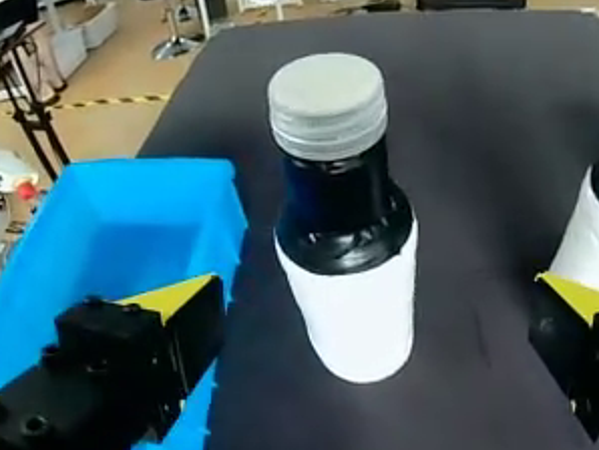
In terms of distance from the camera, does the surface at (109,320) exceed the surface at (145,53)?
No.
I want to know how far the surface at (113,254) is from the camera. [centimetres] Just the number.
35.0
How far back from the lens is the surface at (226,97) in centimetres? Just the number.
51.5
